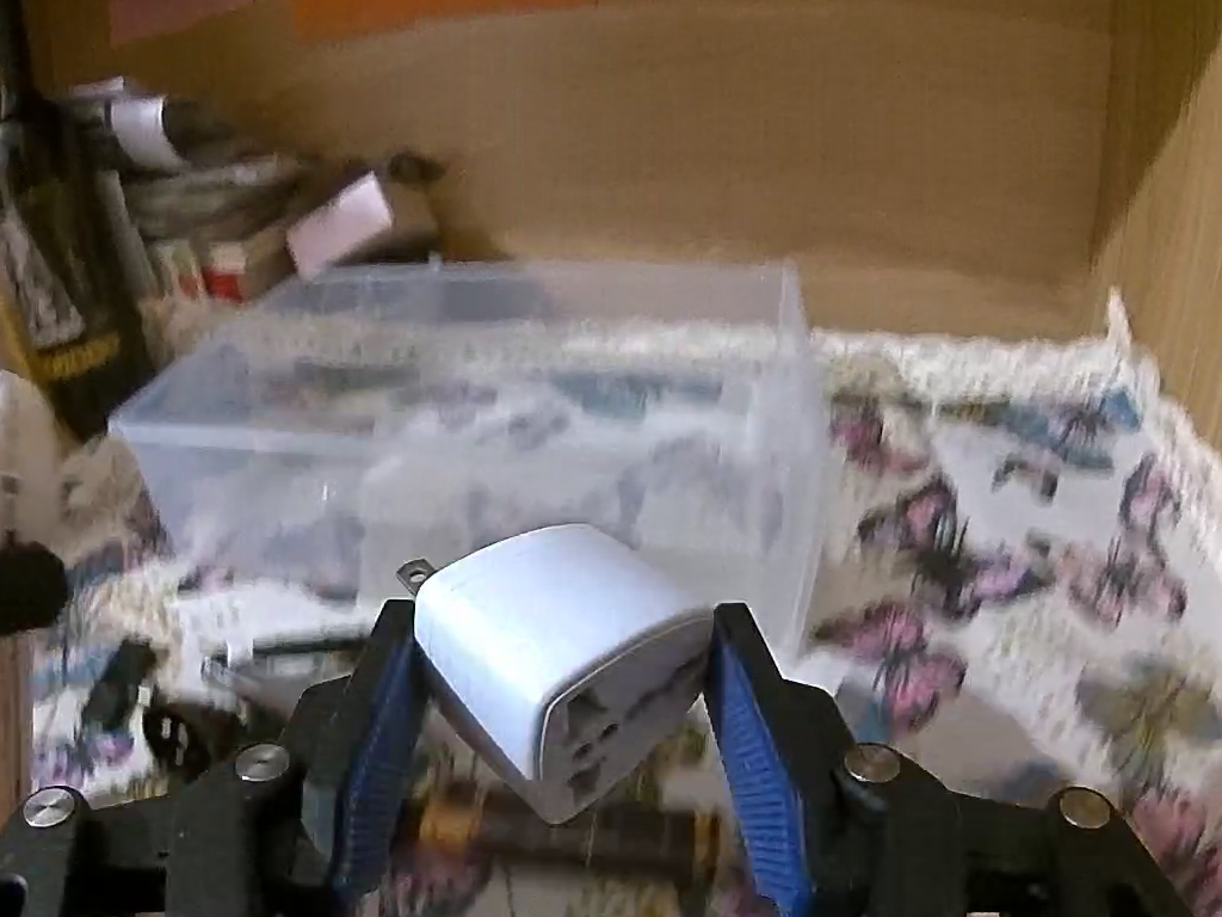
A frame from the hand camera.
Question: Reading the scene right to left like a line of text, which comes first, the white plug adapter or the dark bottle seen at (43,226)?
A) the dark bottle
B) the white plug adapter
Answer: B

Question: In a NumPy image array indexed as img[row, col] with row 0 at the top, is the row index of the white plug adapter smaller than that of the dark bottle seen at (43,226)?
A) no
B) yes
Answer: A

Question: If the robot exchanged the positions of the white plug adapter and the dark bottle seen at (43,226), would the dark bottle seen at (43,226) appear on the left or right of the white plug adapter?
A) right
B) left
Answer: A

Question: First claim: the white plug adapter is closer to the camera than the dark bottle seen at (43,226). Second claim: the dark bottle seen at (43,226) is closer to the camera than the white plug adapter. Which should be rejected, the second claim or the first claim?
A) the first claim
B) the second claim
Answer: B

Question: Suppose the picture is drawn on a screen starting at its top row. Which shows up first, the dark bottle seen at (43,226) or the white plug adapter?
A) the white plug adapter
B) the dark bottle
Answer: B

